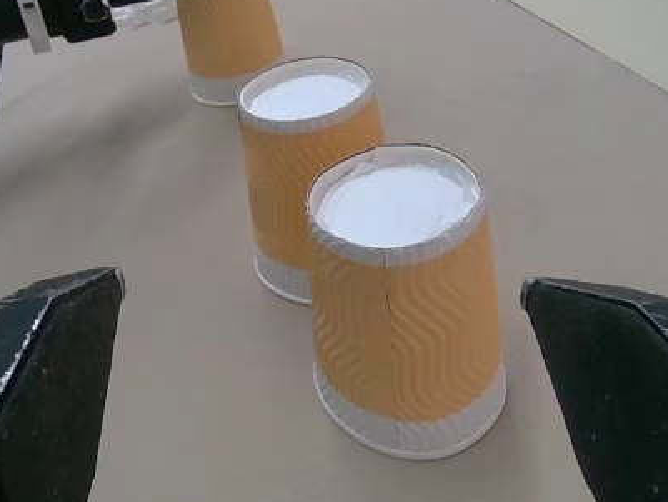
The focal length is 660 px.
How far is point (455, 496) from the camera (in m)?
0.210
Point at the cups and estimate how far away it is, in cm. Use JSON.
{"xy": [400, 306], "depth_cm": 18.7}
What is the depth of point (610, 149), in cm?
33.7
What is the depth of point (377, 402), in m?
0.213
